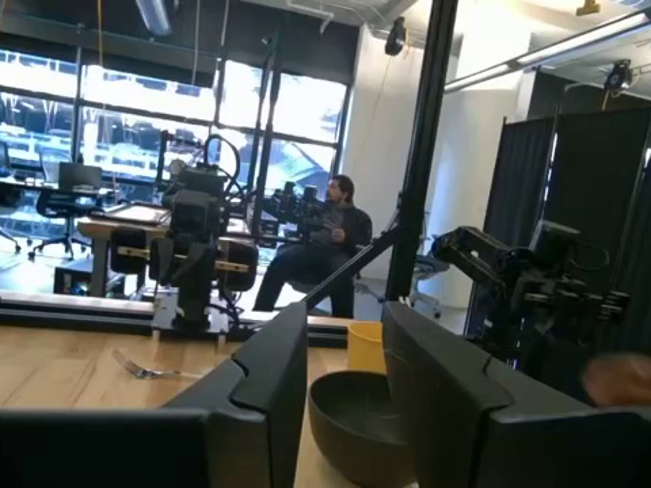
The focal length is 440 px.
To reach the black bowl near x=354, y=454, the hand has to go right.
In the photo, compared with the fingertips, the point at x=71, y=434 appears lower.
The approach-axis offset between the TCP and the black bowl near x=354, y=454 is 213 mm.
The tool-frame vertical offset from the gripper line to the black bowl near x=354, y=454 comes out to 256 mm down.
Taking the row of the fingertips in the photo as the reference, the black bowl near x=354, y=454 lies below it.
